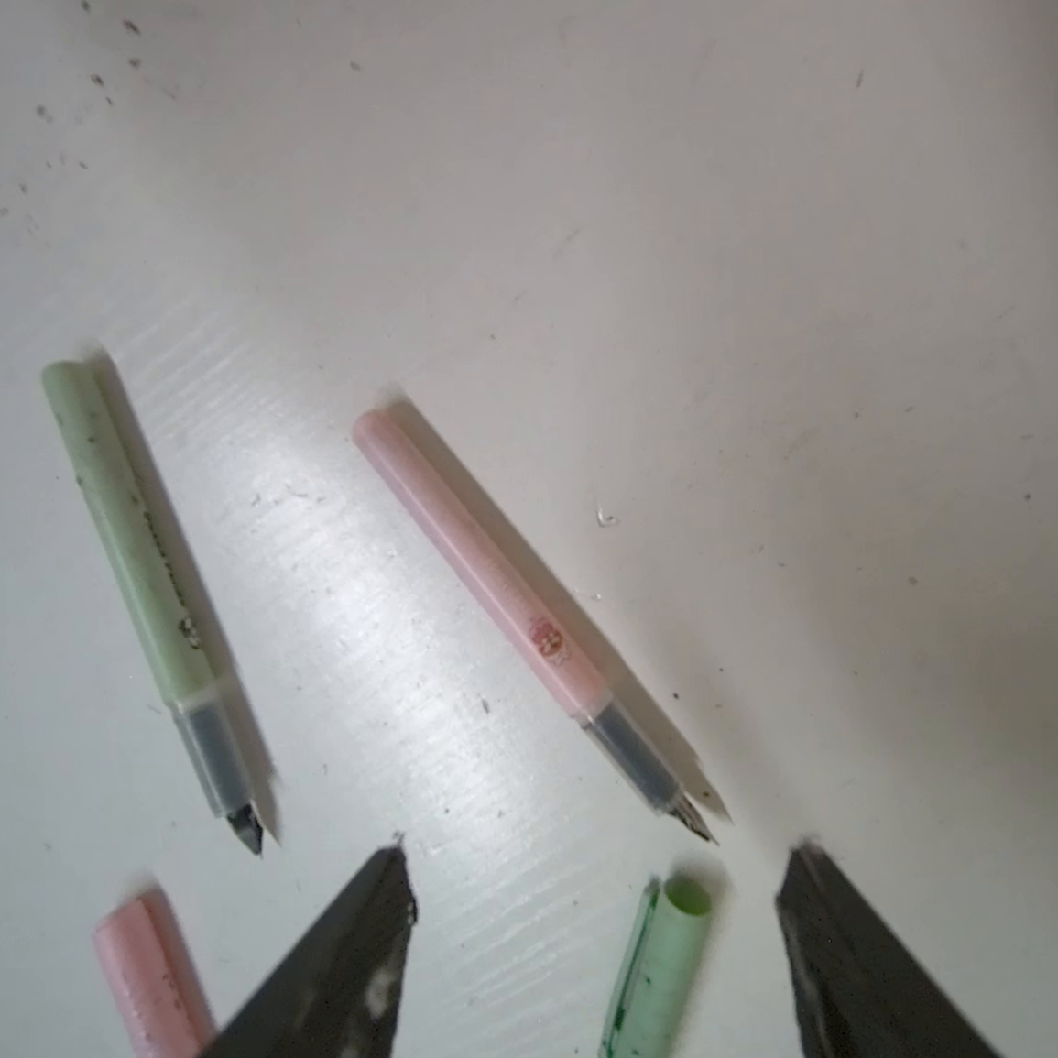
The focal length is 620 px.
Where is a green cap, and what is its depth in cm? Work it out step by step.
Location: (648, 990)
Endpoints: (618, 975), (689, 996)
Size in pixels = sqrt((689 - 618)^2 + (996 - 975)^2) = 74 px
Physical size ≈ 1.8 cm
Depth = focal length * physical size / size in pixels = 620 * 1.8 / 74 = 15.1 cm
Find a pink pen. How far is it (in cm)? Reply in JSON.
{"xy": [484, 571], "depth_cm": 14.1}
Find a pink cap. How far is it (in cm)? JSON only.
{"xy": [149, 990], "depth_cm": 16.9}
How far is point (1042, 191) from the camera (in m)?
0.125
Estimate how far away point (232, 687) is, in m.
0.160
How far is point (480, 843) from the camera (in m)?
0.160
